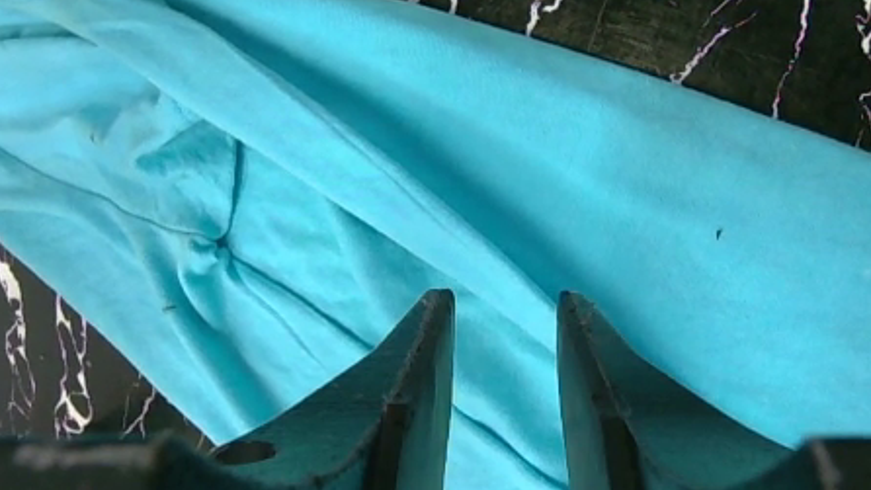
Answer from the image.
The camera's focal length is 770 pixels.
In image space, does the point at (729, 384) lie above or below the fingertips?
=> below
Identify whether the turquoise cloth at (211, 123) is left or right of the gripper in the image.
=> left
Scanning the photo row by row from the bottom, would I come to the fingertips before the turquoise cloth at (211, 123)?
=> yes
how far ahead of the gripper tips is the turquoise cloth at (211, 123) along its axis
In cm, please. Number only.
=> 12.7
